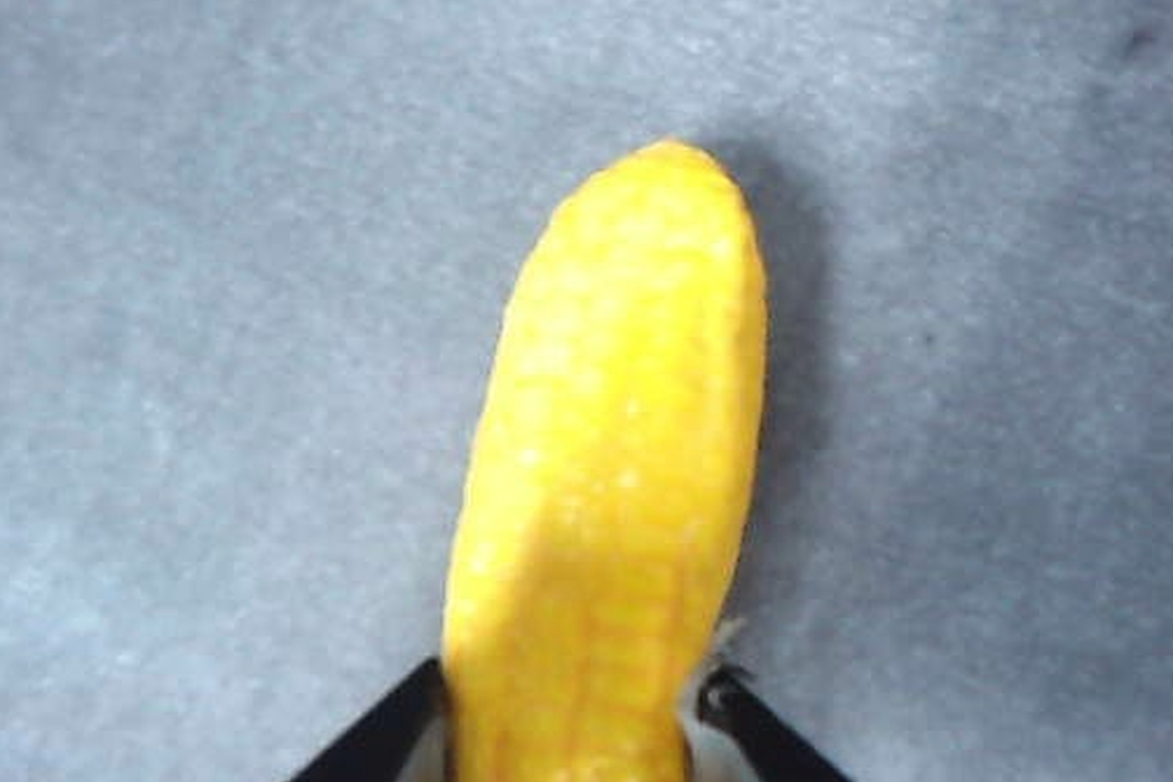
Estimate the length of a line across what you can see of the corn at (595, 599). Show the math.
Actual size ≈ 3.2 cm
Edge pixels: (447, 584), (717, 613)
Apparent size = sqrt((717 - 447)^2 + (613 - 584)^2) = 272 px
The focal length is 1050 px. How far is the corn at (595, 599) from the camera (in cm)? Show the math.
Depth = focal length * actual size / apparent size = 1050 * 3.2 / 272 = 12.4 cm
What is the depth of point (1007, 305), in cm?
14.3
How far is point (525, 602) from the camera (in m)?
0.117
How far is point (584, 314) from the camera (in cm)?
12.1
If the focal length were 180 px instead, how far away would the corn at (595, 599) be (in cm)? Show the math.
Depth = focal length * actual size / apparent size = 180 * 3.2 / 272 = 2.1 cm
